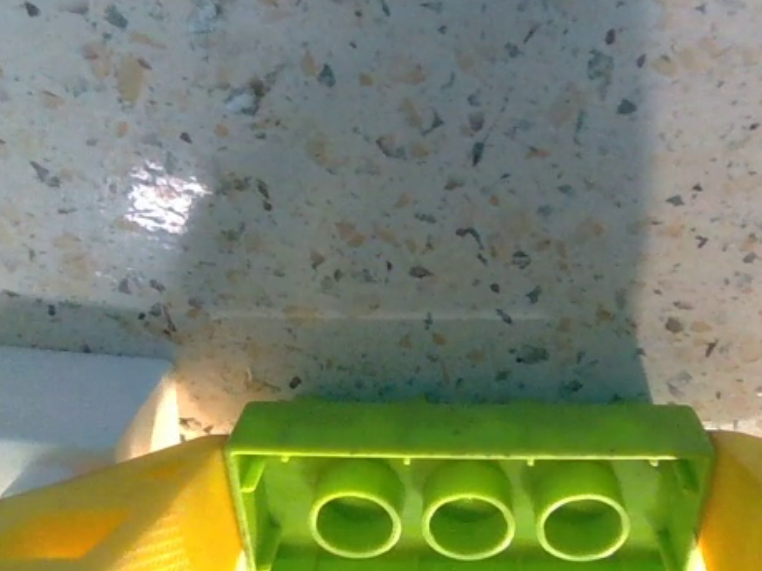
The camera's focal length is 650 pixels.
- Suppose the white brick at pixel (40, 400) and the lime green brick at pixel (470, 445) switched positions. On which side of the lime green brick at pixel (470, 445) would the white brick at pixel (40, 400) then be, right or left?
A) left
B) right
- B) right
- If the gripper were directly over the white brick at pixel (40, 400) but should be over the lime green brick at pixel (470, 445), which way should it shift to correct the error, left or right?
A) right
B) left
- A) right
